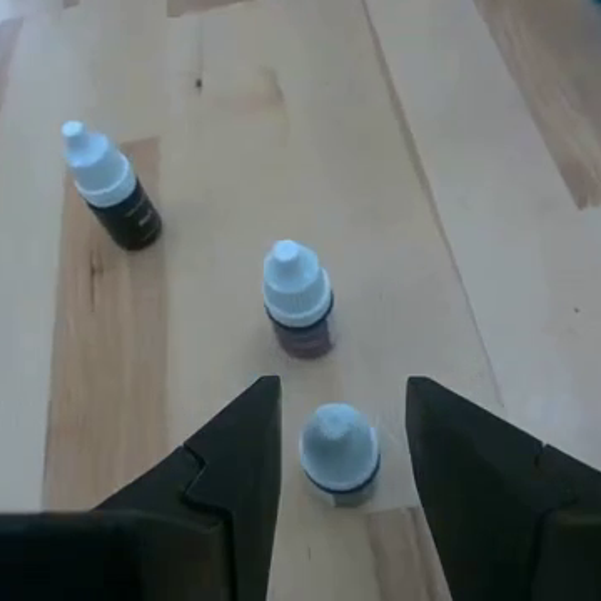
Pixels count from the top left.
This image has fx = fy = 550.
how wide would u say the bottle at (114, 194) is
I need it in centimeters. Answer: 1.7 cm
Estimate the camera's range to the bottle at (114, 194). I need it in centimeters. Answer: 16.7 cm
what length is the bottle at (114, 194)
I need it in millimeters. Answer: 47 mm
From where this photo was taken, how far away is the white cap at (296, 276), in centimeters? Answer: 12.8 cm
